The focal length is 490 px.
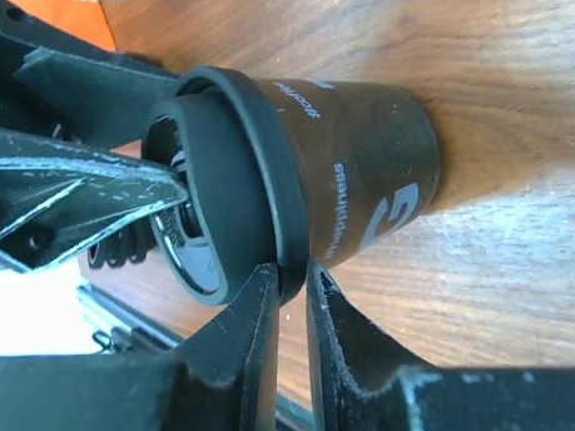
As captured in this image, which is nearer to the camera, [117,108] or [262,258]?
[262,258]

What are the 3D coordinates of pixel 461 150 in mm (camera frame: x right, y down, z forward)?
(70, -26, 195)

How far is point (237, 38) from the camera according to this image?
0.30 m

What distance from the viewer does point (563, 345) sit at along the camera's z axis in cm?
18.2

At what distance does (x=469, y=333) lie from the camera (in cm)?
21.6

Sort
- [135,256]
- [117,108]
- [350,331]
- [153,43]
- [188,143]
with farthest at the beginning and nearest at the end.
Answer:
[135,256] > [153,43] > [117,108] > [188,143] > [350,331]

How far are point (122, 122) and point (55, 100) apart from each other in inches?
1.06

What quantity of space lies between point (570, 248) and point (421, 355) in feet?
0.40

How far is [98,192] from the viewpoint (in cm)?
17.3

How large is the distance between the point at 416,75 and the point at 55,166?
0.14 meters

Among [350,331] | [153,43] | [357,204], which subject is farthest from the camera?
[153,43]

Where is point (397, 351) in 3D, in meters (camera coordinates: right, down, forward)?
(0.018, 0.023, 0.081)

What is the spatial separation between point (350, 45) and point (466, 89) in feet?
0.21

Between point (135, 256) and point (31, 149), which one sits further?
point (135, 256)

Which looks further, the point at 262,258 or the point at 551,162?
the point at 551,162

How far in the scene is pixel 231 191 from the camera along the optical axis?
0.445ft

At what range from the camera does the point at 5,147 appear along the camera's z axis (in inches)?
6.11

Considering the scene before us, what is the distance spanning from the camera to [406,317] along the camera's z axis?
0.799ft

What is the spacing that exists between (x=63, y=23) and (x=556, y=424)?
1.633 feet

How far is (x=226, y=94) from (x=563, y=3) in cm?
11.1

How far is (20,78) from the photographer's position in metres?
0.19

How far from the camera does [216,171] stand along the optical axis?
0.445 ft

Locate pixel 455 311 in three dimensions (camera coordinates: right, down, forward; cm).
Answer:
(7.5, 4.3, 21.8)
